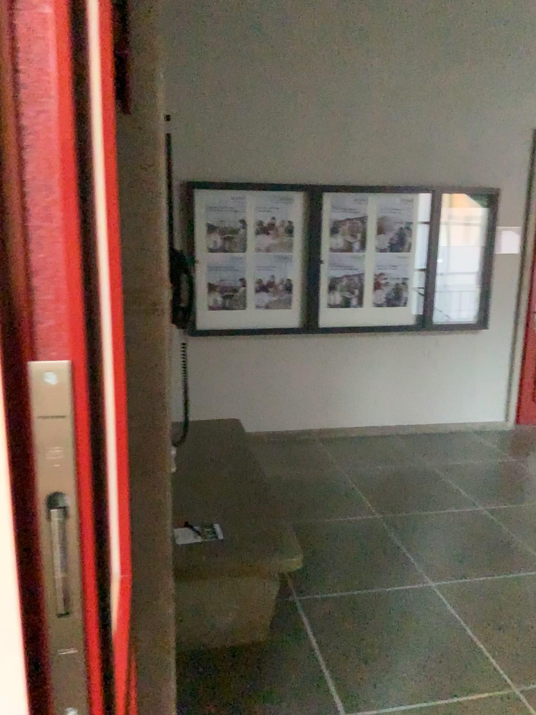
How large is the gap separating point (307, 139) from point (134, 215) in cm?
366

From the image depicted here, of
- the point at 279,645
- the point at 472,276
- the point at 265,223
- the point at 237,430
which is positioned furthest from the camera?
the point at 472,276

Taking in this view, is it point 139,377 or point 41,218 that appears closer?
point 41,218

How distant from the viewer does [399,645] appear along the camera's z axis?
2438mm

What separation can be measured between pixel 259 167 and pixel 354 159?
0.73 meters

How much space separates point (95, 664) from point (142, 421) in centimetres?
57

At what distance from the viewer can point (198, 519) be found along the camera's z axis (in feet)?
8.27

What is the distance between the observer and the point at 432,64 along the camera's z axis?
445cm

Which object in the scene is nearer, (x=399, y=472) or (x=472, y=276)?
(x=399, y=472)

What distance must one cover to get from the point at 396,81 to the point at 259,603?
377 centimetres

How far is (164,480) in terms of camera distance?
1.14 m

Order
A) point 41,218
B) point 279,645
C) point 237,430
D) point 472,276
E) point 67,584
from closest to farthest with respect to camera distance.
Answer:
point 41,218 → point 67,584 → point 279,645 → point 237,430 → point 472,276

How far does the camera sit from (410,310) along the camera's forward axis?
4.81 meters

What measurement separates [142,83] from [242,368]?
146 inches

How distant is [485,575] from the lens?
2943mm

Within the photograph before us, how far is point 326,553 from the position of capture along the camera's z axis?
3131mm

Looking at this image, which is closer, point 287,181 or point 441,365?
point 287,181

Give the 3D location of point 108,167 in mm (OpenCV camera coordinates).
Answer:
(-167, -192, 627)

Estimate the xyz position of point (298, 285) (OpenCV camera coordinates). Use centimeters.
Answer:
(25, -50, 460)

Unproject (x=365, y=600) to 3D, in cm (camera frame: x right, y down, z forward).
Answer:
(45, 115, 272)

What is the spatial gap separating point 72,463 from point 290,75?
4321 mm

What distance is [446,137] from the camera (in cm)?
458

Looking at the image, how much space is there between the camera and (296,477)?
4.05m
